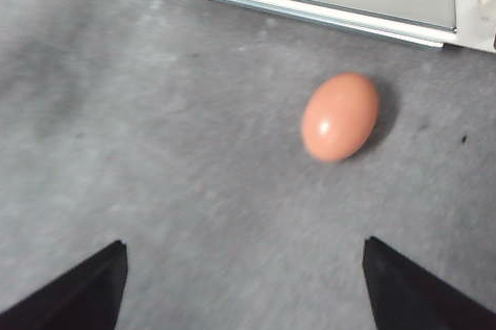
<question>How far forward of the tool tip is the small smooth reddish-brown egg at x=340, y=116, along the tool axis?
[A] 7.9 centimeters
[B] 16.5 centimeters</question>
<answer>B</answer>
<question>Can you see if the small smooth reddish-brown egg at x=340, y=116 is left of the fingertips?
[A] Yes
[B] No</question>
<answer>B</answer>
